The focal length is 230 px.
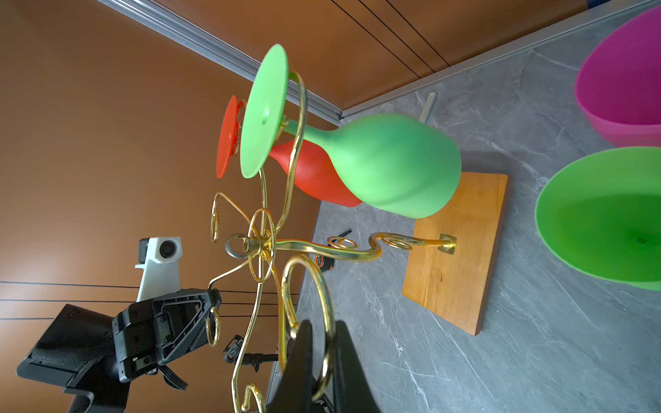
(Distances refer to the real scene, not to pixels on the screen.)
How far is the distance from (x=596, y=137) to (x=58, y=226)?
962 millimetres

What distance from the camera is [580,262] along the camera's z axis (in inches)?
6.87

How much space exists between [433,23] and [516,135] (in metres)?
0.24

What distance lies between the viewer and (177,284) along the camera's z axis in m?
0.31

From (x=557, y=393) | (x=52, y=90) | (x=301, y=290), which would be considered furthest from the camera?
(x=301, y=290)

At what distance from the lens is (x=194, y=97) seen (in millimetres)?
632

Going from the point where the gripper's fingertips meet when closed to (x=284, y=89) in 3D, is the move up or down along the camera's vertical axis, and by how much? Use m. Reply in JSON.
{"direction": "up", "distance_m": 0.117}

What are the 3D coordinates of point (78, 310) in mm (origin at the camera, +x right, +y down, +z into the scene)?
(-298, 127, 282)

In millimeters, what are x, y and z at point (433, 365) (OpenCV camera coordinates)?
(180, 252, 376)

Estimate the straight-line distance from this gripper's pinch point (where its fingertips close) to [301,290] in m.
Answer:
0.71

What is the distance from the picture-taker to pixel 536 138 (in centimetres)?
32.9

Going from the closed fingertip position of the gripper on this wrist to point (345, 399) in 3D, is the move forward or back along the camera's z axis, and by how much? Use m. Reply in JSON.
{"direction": "back", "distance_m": 0.035}

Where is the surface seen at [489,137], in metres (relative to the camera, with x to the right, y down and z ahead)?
(0.276, -0.097, 0.382)

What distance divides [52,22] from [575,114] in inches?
37.53

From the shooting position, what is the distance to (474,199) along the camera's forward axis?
14.11 inches

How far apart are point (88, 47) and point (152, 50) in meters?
0.12

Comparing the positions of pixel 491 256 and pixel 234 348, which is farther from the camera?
pixel 234 348

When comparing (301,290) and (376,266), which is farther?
(301,290)

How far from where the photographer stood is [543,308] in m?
0.28

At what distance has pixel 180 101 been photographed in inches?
24.24

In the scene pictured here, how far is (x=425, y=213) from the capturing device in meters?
0.22

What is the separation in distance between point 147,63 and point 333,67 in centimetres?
46.7

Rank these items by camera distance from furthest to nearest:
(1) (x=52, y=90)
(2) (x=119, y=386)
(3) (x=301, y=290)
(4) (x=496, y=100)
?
(3) (x=301, y=290)
(1) (x=52, y=90)
(4) (x=496, y=100)
(2) (x=119, y=386)

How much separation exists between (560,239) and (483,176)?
7.36 inches

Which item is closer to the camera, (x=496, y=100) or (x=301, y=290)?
(x=496, y=100)

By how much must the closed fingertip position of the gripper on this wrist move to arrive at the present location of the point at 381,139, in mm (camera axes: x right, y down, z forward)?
(43, -91, 71)

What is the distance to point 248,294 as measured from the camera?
2.457 feet
